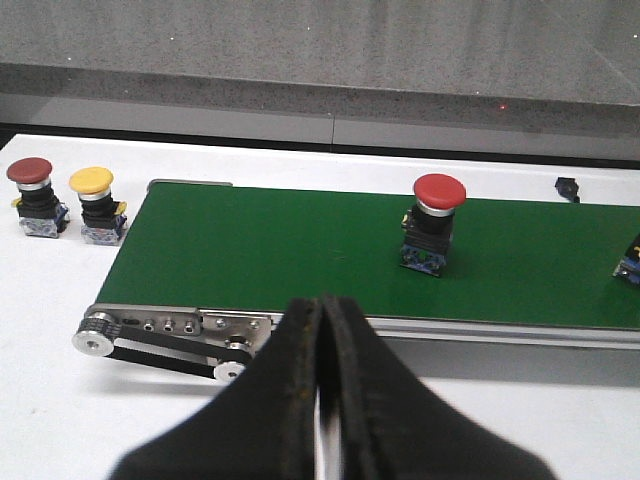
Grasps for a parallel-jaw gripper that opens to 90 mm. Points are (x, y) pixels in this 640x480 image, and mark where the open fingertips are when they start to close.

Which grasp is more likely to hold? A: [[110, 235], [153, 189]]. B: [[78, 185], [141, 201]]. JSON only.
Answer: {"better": "B", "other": "misses"}

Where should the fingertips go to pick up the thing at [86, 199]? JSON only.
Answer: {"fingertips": [[64, 210], [130, 195]]}

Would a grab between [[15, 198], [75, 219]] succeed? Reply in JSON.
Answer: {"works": false, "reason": "finger_hits_object"}

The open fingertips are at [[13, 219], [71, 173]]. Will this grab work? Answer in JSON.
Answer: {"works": true}

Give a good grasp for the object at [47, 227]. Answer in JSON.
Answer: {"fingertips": [[7, 185], [67, 204]]}

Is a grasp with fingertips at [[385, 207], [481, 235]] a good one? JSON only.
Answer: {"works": true}

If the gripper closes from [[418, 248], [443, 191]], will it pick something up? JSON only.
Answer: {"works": true}

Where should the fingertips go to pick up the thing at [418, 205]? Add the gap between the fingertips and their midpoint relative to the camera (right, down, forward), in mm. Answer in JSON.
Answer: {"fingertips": [[393, 210], [472, 228]], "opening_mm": 61, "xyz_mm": [87, 1, 383]}

